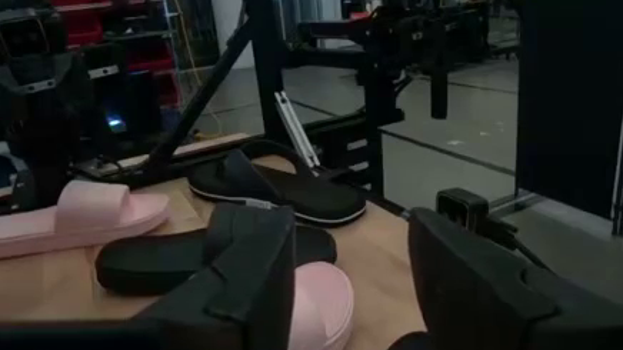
the spot at (583, 256) distance to camera: 2.0 metres
the spot at (530, 133) depth estimate: 2.3 metres
est. distance the spot at (547, 46) to the spot at (583, 256): 1.0 metres
the spot at (20, 277) range from camera: 0.5 metres
